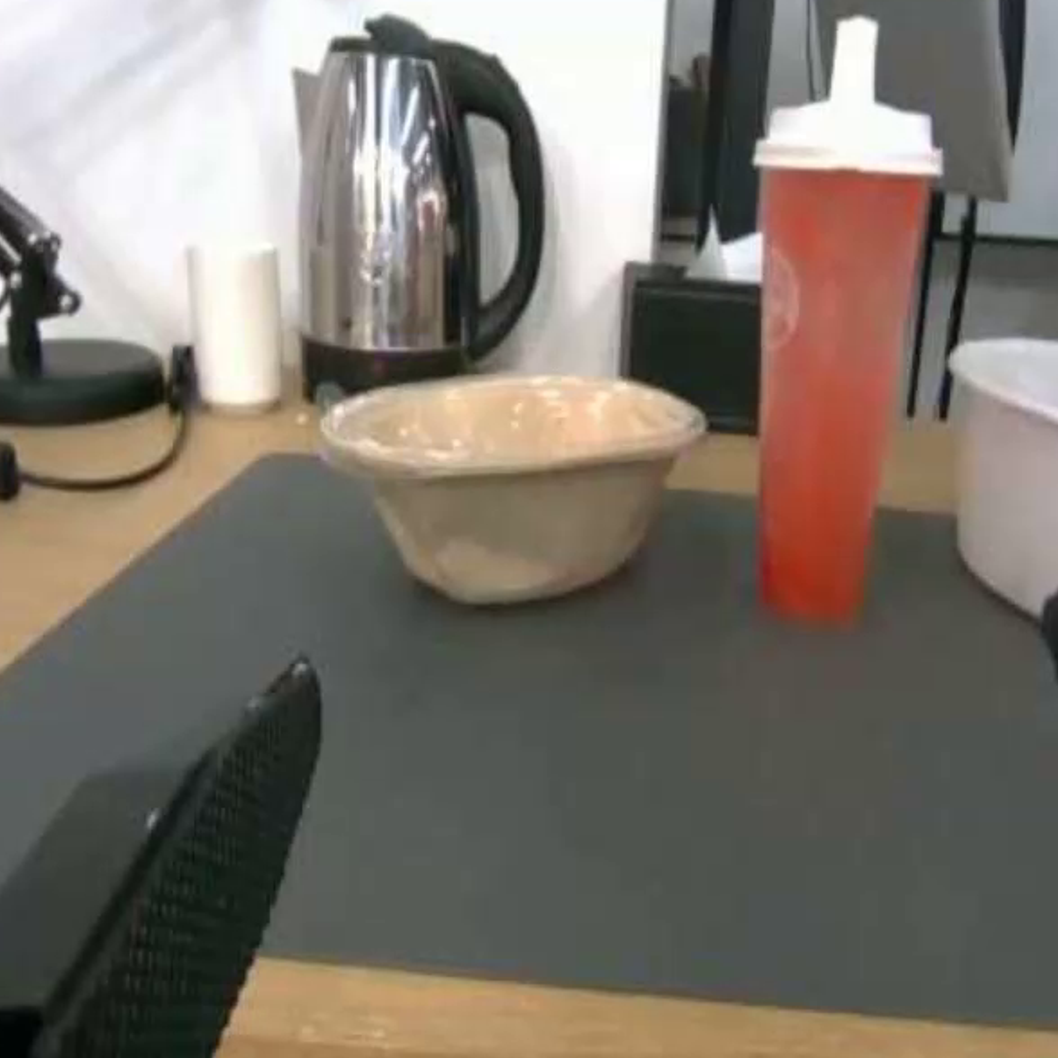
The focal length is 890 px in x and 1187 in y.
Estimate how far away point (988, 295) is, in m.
3.036
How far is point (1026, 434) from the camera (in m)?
0.456
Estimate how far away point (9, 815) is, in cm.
28.7
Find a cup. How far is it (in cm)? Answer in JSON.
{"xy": [848, 161], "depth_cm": 38.1}
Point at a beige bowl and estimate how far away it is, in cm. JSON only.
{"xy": [517, 484], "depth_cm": 40.3}
